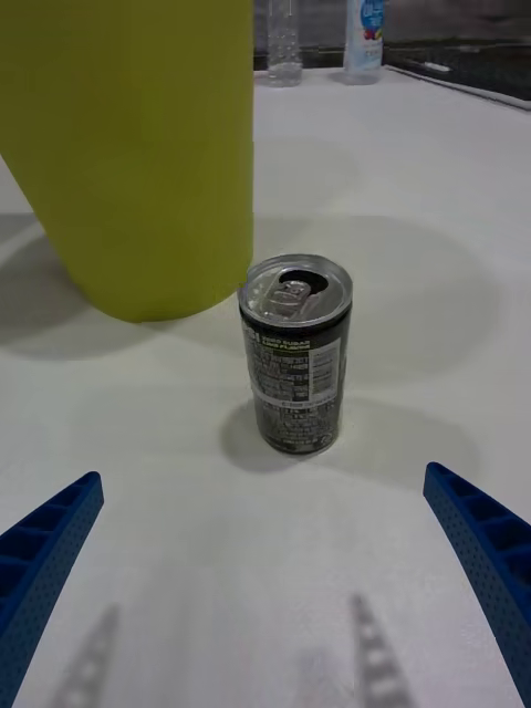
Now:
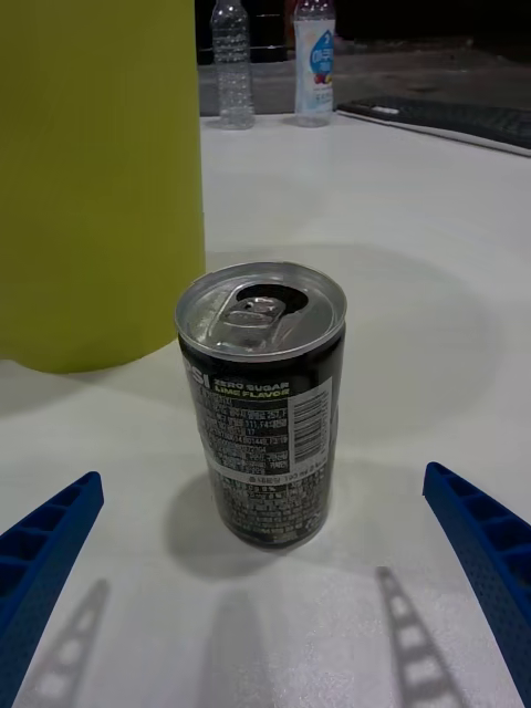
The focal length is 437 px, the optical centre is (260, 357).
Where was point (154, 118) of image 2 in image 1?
[219, 124]
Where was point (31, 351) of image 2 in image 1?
[115, 303]
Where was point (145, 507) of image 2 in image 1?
[205, 423]
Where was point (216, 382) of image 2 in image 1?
[263, 338]
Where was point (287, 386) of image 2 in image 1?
[308, 343]
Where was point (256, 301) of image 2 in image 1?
[291, 284]
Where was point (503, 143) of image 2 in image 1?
out of view
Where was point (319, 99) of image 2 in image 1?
[367, 55]
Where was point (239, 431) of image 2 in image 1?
[276, 371]
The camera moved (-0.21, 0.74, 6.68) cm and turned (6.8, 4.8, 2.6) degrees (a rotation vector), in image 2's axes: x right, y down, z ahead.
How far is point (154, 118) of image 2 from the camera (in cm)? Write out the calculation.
In image 1: (219, 124)
Lens distortion: small
With the camera's turn undone = (219, 124) rotated by (-6.8, -4.8, -2.6) degrees = (176, 187)
Shift in y = 187 - 118 = 69 px
Pixels from centre = 187 - 357 = -170 px
Depth = (focal length * move down - pixels from centre * move ahead) / shift = (437 * 0.74 - (-170) * 6.68) / 69 = (323.38 - (-1135.6)) / 69 = 1458.98 / 69 = 21.1 cm
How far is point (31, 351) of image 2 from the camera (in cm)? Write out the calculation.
In image 1: (115, 303)
Lens distortion: small
With the camera's turn undone = (115, 303) rotated by (-6.8, -4.8, -2.6) degrees = (73, 362)
Shift in x = 73 - 31 = 42 px
Pixels from centre = 73 - 260 = -187 px
Depth = (focal length * move right - pixels from centre * move ahead) / shift = (437 * (-0.21) - (-187) * 6.68) / 42 = (-91.77 - (-1249.16)) / 42 = 1157.39 / 42 = 27.6 cm
